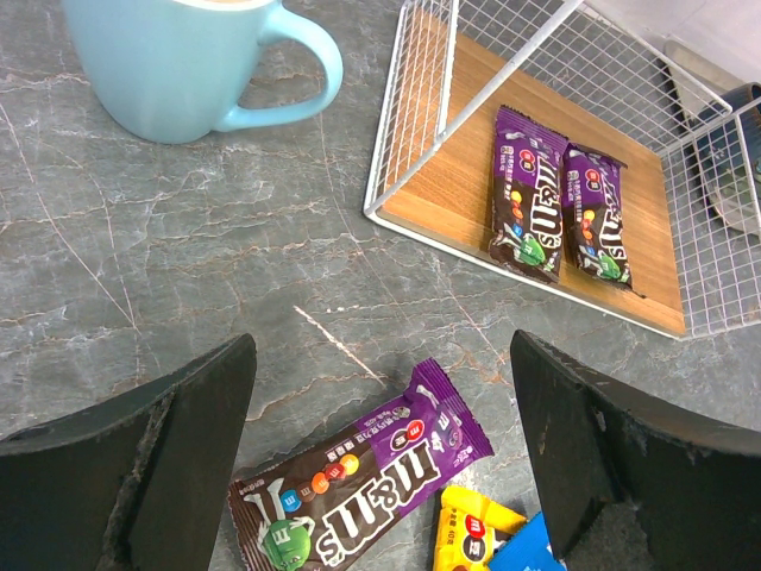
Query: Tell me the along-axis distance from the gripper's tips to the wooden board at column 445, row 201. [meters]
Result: Approximately 0.155 meters.
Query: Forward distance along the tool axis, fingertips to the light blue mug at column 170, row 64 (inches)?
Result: About 4.0 inches, forward only.
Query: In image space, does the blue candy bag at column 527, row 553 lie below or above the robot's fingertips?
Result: In the 2D image, the blue candy bag at column 527, row 553 is below the robot's fingertips.
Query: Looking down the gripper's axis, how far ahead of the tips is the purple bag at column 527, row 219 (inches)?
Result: Looks like 6.0 inches.
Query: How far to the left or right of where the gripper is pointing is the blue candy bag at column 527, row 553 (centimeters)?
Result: About 7.4 centimeters right, I think.
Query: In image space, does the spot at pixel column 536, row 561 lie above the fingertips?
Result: No.
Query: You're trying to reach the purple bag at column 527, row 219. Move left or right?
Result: From what I can see, right.
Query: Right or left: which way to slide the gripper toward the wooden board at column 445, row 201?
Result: Right for the wooden board at column 445, row 201.
